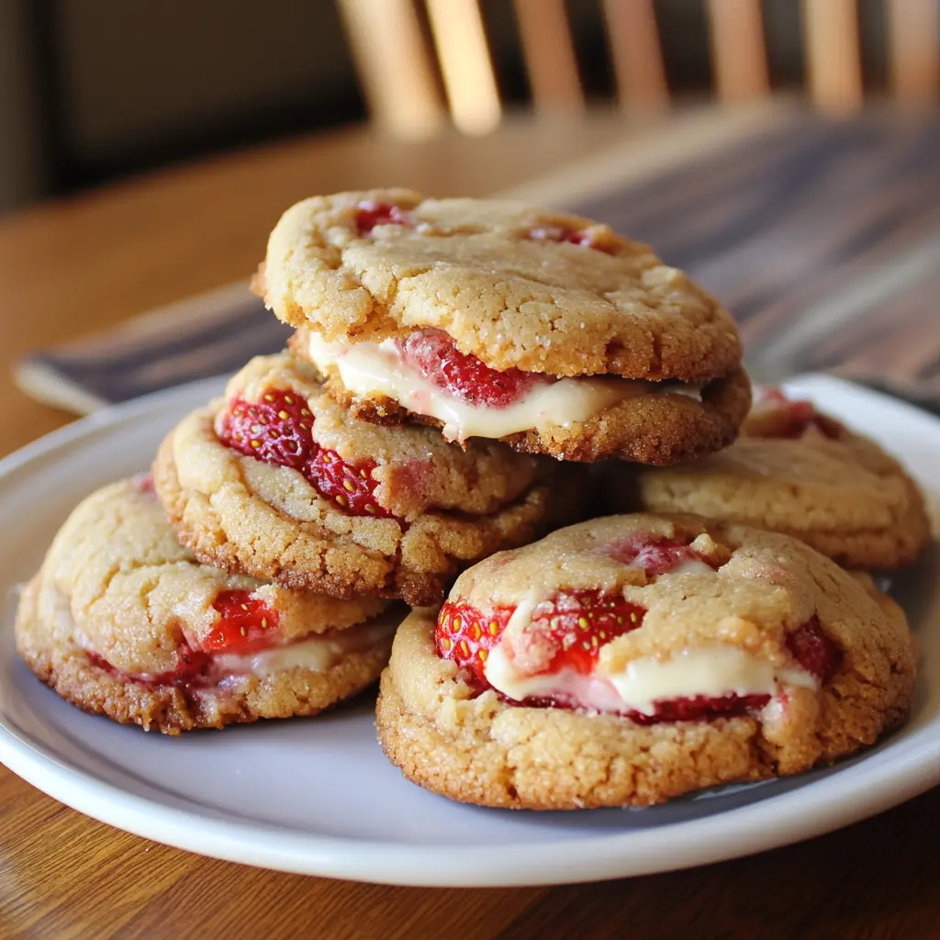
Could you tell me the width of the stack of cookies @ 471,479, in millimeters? 141
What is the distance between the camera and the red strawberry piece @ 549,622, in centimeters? 29.0
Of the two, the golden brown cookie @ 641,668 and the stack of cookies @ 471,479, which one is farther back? stack of cookies
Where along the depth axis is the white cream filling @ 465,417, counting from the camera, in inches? 12.6
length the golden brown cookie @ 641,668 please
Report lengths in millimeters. 82
